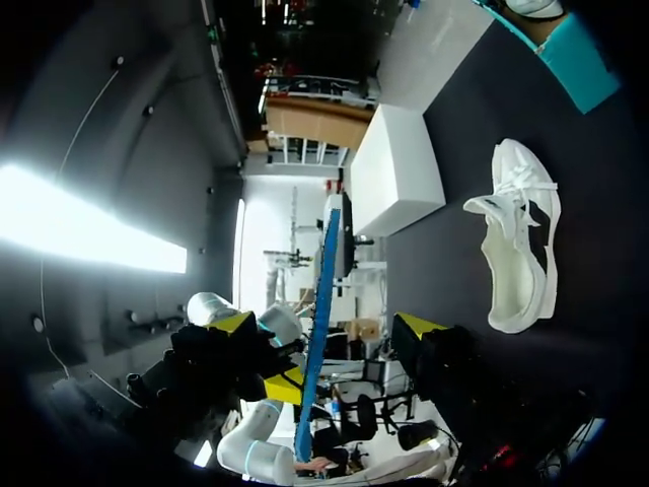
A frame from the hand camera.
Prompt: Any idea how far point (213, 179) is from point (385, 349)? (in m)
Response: It's about 4.83 metres.

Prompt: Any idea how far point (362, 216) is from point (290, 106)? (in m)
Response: It's about 3.04 metres.

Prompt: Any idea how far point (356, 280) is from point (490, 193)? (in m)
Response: It's about 3.36 metres.

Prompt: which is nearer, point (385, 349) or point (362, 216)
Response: Point (362, 216) sits closer.

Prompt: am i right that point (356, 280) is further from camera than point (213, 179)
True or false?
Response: false

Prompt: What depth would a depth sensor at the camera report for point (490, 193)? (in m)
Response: Looks like 0.32 metres.

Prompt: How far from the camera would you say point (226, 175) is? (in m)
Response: About 4.86 metres from the camera.

